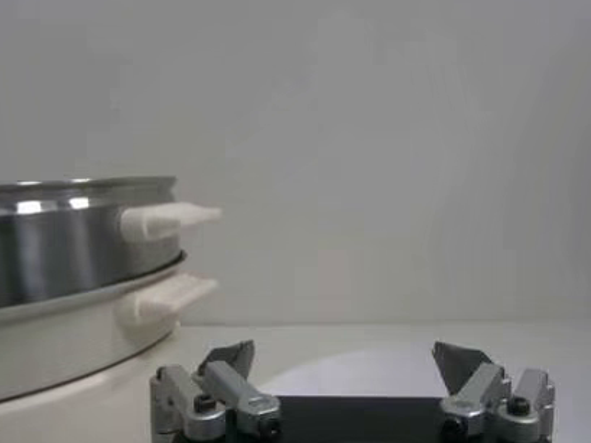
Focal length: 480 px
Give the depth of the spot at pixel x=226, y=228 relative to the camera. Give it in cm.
71.5 cm.
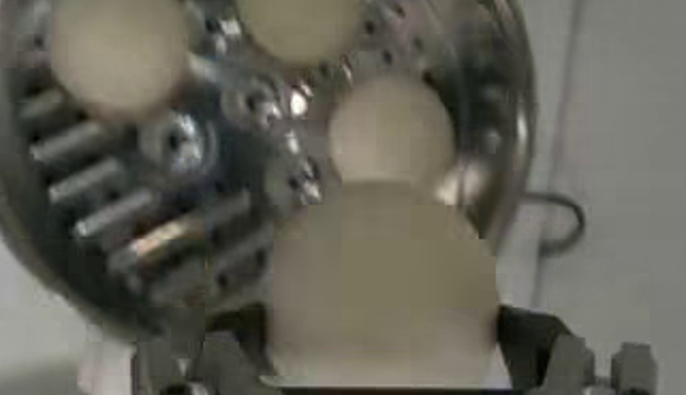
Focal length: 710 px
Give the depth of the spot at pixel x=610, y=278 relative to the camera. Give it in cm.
55.8 cm.
